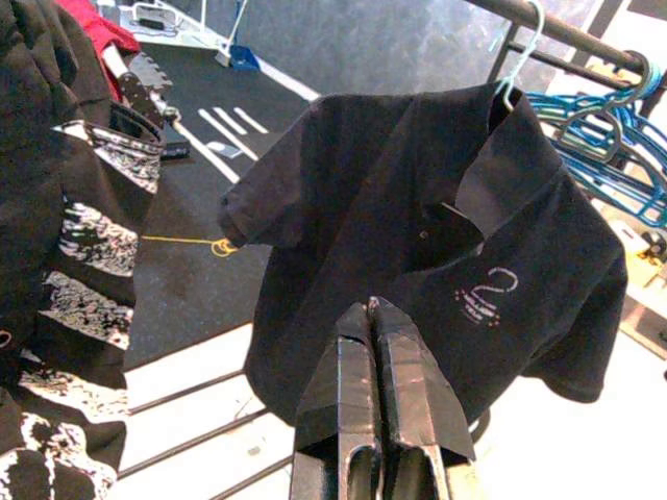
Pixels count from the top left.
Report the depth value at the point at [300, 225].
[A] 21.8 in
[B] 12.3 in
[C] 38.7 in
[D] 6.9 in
[A]
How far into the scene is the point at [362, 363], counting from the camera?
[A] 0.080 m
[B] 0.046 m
[A]
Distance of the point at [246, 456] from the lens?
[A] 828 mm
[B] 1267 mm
[A]
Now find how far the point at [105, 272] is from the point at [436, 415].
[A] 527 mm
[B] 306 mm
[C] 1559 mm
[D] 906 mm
[B]
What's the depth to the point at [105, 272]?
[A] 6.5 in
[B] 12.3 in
[B]
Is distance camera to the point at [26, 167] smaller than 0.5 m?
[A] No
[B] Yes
[B]
